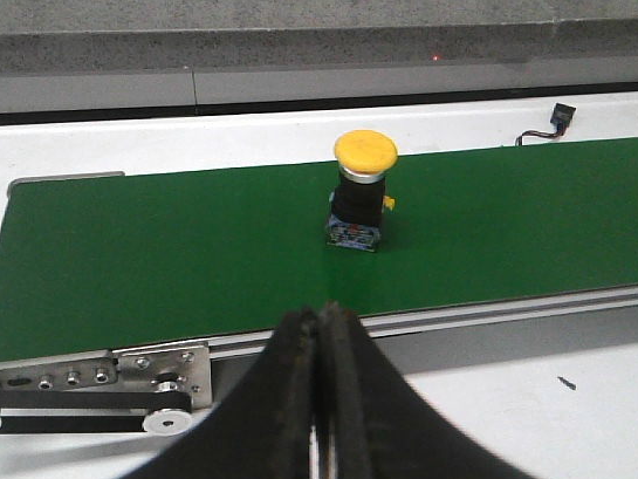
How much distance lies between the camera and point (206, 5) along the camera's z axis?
22.06 inches

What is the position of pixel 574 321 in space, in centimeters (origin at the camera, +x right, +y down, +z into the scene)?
(19.1, 6.1, 43.5)

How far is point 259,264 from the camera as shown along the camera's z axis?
1.199 feet

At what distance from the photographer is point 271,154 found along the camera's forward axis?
0.556 metres

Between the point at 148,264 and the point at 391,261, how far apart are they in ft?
0.506

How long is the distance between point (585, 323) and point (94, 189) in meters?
0.371

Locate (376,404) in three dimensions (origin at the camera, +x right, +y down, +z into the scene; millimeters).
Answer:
(8, 22, 76)

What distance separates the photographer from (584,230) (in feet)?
1.318

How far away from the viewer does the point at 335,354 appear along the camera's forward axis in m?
0.094

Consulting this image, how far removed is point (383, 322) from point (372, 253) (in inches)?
2.02

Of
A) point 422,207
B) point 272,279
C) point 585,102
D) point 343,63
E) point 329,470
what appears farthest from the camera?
point 585,102

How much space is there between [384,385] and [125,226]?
33.1cm

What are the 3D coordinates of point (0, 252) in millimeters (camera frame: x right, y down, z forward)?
(-198, 8, 360)

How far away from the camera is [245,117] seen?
596 millimetres

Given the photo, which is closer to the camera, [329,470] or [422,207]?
[329,470]

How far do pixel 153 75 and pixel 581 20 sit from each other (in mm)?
437

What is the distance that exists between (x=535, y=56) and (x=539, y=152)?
0.205 metres

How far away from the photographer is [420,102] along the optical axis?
0.650 m

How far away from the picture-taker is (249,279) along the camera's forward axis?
35.6 centimetres

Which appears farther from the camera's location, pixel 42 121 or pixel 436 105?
pixel 436 105

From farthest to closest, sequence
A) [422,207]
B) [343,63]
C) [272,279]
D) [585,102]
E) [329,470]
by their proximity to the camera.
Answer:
[585,102] → [343,63] → [422,207] → [272,279] → [329,470]

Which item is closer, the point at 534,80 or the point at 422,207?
the point at 422,207

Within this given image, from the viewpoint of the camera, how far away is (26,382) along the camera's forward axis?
1.019 ft
